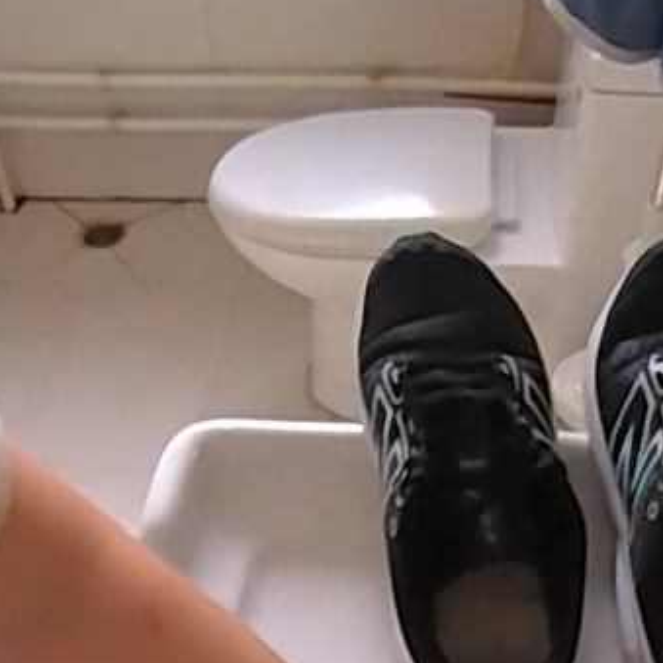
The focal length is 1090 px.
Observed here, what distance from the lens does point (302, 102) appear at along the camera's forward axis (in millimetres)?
2218

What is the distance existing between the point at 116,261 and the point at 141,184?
17.2 centimetres

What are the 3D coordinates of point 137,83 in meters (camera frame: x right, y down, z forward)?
(-0.398, -0.511, 2.230)

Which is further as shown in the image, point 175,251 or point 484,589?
point 175,251

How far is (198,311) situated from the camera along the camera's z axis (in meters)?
2.30

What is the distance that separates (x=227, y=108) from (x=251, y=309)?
0.42 meters

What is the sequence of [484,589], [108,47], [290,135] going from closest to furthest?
[484,589] → [290,135] → [108,47]

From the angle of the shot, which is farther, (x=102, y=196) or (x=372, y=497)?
(x=102, y=196)

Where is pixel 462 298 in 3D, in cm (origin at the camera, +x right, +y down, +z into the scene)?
(7.2, -1.8, 59.5)

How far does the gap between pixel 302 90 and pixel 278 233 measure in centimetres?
76.1

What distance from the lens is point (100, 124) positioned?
2.28m

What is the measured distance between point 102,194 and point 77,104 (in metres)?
0.20

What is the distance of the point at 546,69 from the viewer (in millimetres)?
2177

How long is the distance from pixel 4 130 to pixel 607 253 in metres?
1.39

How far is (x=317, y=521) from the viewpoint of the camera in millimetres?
617

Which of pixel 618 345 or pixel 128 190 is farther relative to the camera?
pixel 128 190

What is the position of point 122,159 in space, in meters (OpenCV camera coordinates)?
(-0.442, -0.364, 2.301)

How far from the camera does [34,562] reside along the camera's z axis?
337 millimetres

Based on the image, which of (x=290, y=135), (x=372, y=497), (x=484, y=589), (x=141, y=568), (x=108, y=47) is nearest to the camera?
(x=141, y=568)

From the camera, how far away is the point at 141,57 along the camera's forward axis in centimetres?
226.2

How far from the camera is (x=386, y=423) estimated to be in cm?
55.3

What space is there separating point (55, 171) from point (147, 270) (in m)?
0.29

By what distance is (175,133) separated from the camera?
2.26 m
